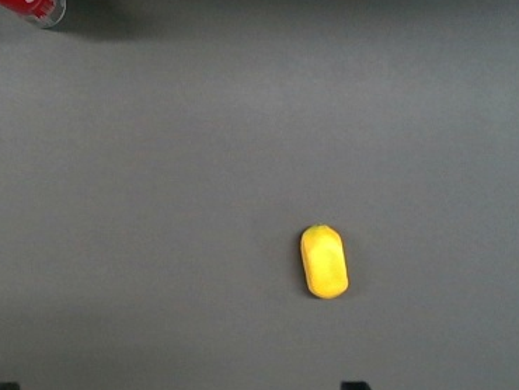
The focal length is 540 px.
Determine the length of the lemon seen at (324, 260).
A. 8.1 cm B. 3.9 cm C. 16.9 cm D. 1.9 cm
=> A. 8.1 cm
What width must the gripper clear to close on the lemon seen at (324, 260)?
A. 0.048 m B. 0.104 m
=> A. 0.048 m
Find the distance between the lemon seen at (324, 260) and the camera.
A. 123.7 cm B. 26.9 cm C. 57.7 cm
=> C. 57.7 cm
